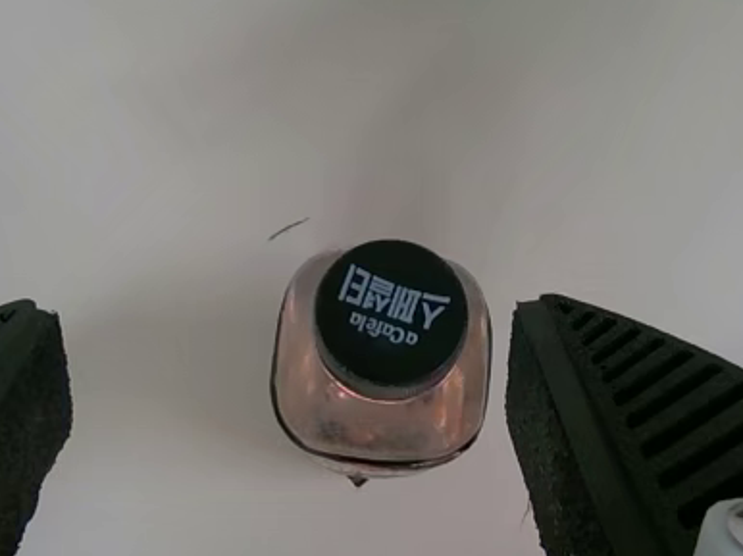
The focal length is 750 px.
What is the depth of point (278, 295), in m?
0.36
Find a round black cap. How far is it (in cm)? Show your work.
Location: (391, 301)
Opposite edges: (316, 314), (466, 314)
Size in pixels = 466 - 316 = 150 px
Real size ≈ 3.7 cm
Distance = focal length * real size / size in pixels = 750 * 3.7 / 150 = 18.5 cm
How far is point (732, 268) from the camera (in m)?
0.36
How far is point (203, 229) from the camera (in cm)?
37.0
